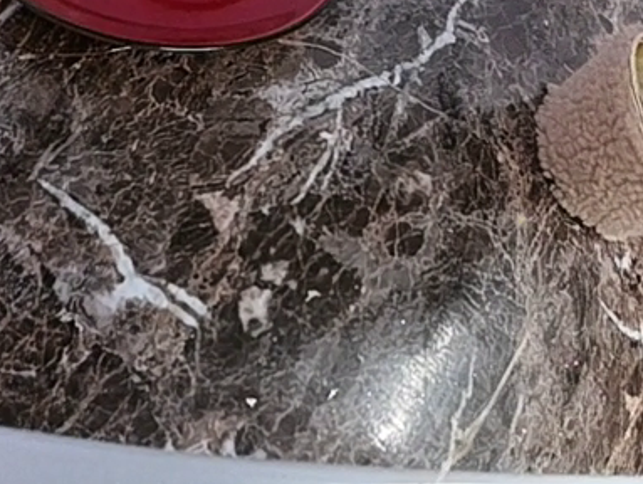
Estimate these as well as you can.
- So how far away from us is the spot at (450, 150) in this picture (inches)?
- The camera is separated from the spot at (450, 150) by 9.9 inches.
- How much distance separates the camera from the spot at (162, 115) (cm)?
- The z-distance from the camera to the spot at (162, 115) is 19.4 centimeters.
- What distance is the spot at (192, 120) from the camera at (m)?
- The spot at (192, 120) lies at roughly 0.199 meters from the camera.
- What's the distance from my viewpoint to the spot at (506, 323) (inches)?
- Looking through the camera, the spot at (506, 323) is about 9.6 inches away.
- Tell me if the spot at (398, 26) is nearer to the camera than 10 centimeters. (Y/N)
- N
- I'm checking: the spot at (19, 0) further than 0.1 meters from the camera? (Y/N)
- Y
